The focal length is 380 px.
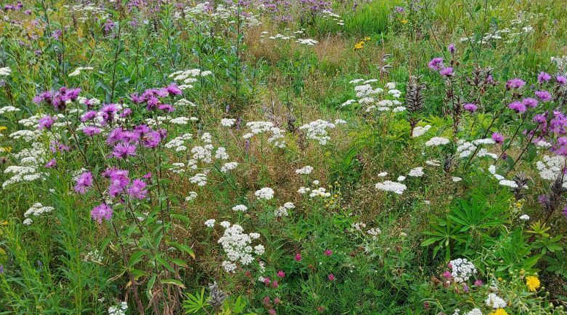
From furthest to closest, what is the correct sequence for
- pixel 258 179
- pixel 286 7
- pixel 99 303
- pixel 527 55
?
pixel 286 7, pixel 527 55, pixel 258 179, pixel 99 303

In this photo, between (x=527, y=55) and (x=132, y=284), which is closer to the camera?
(x=132, y=284)

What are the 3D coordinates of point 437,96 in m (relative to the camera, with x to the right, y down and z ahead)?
(1.71, -0.68, 4.16)

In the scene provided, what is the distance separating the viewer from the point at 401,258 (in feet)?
6.68

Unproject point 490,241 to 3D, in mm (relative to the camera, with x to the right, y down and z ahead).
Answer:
(1148, 464, 2088)

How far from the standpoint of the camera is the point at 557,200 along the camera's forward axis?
6.72 feet

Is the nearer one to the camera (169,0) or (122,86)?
(122,86)

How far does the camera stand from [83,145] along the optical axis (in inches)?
125

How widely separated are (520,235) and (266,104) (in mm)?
2832

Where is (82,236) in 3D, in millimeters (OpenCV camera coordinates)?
(-1288, 503, 2579)

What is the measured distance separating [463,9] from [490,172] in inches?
184

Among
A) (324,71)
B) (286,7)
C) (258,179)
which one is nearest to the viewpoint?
(258,179)

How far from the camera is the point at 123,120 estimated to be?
85.2 inches

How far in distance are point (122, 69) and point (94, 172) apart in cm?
184

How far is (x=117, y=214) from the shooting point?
1940mm

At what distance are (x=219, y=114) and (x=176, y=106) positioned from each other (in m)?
0.41

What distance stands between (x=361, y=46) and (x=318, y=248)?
4.52 metres

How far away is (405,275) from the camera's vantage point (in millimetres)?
2023

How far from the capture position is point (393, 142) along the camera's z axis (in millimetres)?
3012

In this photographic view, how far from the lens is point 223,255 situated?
2.40 m

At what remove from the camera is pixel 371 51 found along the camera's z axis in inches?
234

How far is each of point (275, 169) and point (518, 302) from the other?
1.90 m
